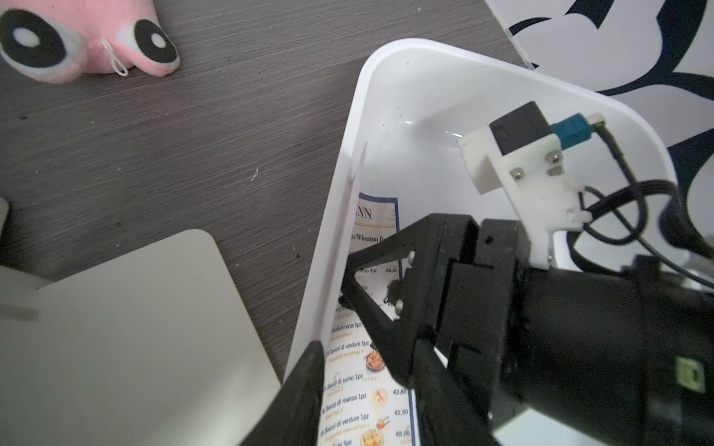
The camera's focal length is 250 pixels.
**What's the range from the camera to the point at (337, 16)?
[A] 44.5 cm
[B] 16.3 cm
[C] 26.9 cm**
C

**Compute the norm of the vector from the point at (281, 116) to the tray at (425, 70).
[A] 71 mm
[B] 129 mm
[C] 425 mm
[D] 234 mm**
B

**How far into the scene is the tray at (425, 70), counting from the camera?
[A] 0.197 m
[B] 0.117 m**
A

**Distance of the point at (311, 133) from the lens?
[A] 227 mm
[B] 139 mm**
A

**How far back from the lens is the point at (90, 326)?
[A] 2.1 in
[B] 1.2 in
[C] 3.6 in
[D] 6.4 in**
D

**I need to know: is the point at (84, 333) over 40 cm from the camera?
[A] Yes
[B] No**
B

